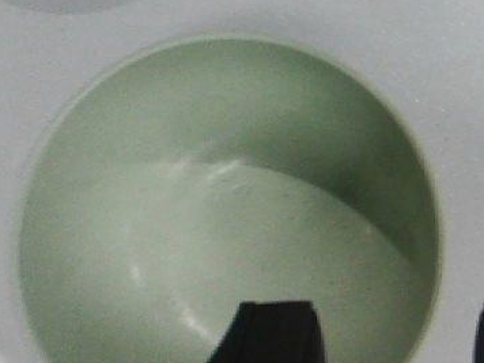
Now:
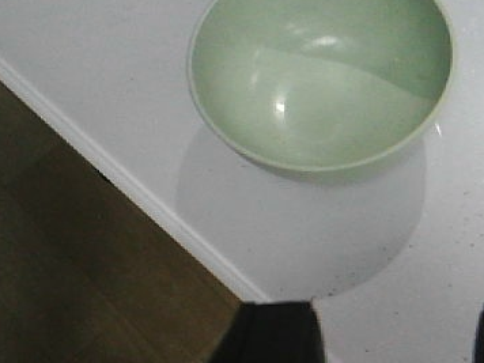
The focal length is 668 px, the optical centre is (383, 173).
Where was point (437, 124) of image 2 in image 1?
hidden
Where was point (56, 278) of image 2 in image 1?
hidden
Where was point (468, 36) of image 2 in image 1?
[466, 93]
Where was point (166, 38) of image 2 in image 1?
[14, 118]
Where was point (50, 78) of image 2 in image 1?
out of view
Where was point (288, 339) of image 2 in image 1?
on the gripper
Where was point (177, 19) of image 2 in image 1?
[27, 83]
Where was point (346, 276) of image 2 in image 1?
out of view
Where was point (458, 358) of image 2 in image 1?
out of view
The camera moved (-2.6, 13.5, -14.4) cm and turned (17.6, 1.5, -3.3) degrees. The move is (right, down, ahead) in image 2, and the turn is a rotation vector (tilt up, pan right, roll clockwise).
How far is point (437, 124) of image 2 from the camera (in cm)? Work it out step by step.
Match in image 1: hidden, so can't triangulate
Depth by eye ≈ 38.1 cm
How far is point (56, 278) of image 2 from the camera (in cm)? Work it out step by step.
Match in image 1: hidden, so can't triangulate
Depth by eye ≈ 111.7 cm
